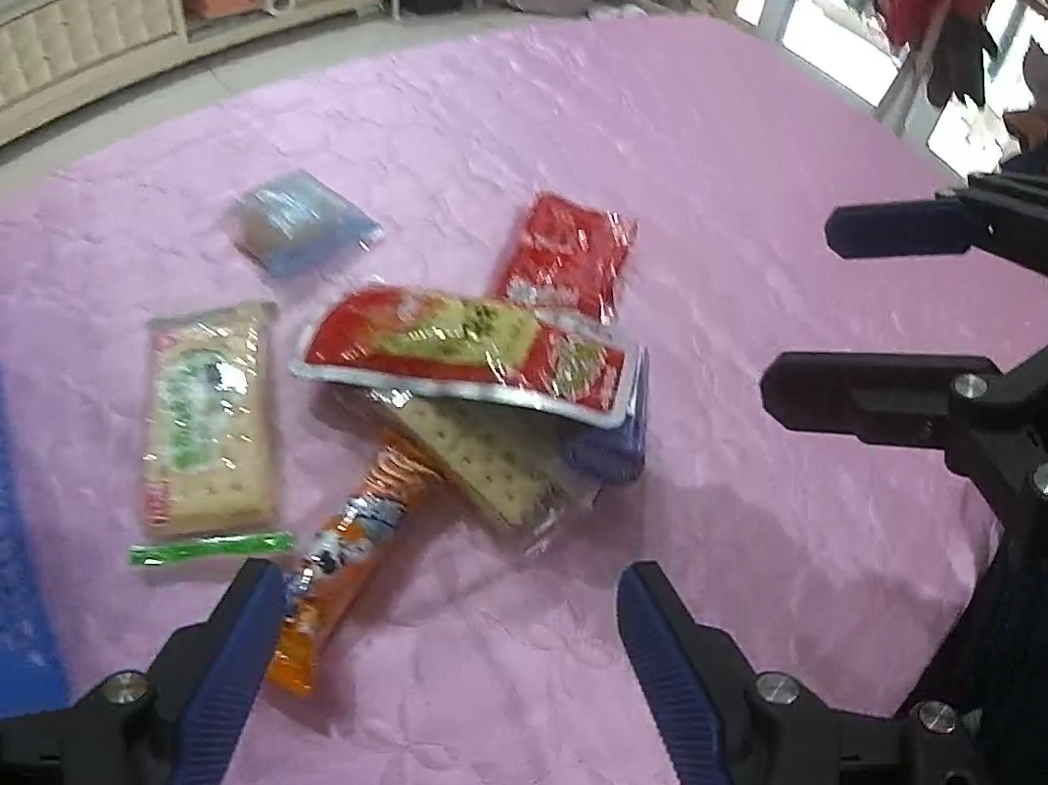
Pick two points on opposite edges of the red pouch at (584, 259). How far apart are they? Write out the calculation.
Physical size: about 6.1 cm
Edge pixels: (512, 241), (624, 269)
Size in pixels = sqrt((624 - 512)^2 + (269 - 241)^2) = 115 px
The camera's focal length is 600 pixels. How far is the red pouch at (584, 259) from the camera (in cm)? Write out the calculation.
Distance = focal length * physical size / size in pixels = 600 * 6.1 / 115 = 31.8 cm
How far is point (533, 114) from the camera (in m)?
0.402
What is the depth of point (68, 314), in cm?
28.5
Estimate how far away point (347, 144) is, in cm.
37.1
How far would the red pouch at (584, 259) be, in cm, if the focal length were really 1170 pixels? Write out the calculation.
Distance = focal length * physical size / size in pixels = 1170 * 6.1 / 115 = 62.1 cm
